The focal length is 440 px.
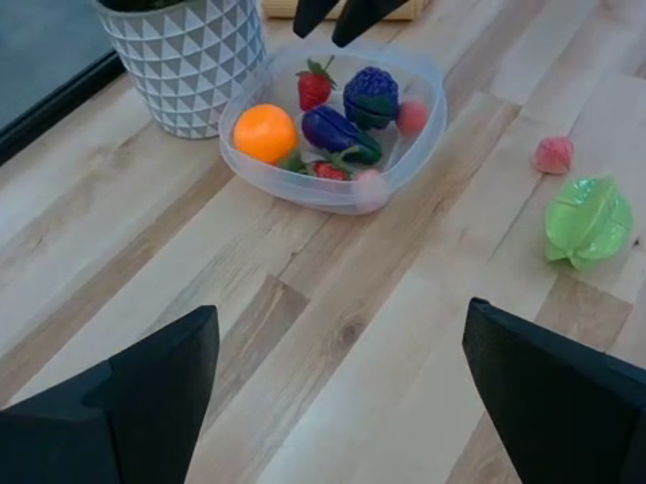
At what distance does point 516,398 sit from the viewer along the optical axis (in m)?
0.086

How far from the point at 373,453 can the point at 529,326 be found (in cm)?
19.9

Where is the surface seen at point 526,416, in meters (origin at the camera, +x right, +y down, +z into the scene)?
(0.038, 0.033, 0.083)

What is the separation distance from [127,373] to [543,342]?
74 mm

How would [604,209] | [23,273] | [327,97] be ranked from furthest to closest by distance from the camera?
[327,97]
[23,273]
[604,209]

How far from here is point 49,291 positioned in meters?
0.341

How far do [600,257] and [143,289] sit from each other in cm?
32.2

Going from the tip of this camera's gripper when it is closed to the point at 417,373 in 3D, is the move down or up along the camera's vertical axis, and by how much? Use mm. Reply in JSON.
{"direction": "down", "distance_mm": 64}

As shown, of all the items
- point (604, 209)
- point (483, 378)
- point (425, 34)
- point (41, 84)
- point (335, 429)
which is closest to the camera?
point (483, 378)

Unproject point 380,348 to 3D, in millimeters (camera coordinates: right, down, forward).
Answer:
(38, 72, 293)

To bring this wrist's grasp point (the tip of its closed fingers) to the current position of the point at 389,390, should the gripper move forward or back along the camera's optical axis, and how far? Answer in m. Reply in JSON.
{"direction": "forward", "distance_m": 0.168}

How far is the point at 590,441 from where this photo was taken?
0.221ft

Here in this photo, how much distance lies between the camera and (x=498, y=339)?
91mm

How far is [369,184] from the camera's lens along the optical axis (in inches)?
12.18

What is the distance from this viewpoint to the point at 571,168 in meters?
0.361

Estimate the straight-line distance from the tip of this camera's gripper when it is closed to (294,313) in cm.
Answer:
20.6

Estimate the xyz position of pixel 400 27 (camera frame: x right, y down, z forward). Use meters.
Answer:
(0.085, -0.237, 0.488)

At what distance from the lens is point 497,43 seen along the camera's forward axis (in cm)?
45.6

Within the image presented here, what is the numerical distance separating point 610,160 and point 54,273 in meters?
0.464

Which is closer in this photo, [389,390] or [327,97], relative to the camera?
[389,390]

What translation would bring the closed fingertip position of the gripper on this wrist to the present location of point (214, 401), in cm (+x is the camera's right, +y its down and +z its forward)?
(-7.5, 8.5, 17.2)

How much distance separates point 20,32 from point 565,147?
2899 mm

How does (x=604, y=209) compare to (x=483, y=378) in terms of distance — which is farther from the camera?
(x=604, y=209)

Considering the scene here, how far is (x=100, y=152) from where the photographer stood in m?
0.426

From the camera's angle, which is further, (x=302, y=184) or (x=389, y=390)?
(x=302, y=184)

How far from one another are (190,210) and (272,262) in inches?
3.75

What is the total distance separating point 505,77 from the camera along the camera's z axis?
428 millimetres
